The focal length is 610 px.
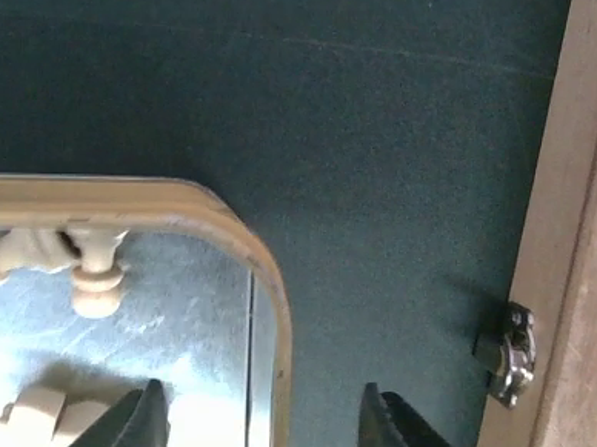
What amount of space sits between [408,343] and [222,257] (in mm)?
55

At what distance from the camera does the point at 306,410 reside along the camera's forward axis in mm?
160

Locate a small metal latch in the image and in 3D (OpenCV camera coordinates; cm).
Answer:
(510, 352), at (5.2, 3.2, 15.3)

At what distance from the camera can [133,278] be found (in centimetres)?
14.4

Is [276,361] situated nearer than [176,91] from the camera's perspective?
Yes

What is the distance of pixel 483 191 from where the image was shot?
16.1 cm

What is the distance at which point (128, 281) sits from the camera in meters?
0.144

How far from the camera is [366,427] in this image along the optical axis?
0.295ft

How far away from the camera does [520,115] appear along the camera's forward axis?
6.29 inches

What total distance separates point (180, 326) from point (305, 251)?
36 mm

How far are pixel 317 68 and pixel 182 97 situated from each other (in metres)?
0.034

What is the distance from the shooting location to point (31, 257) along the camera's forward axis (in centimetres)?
12.6

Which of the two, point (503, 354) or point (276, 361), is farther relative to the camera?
point (503, 354)

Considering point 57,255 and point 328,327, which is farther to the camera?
point 328,327

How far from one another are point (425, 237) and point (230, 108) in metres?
0.060

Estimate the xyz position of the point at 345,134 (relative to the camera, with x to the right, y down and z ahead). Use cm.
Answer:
(1.2, -2.2, 15.2)

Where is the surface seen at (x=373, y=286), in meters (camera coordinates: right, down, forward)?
(0.019, 0.016, 0.159)

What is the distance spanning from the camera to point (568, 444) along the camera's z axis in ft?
0.482
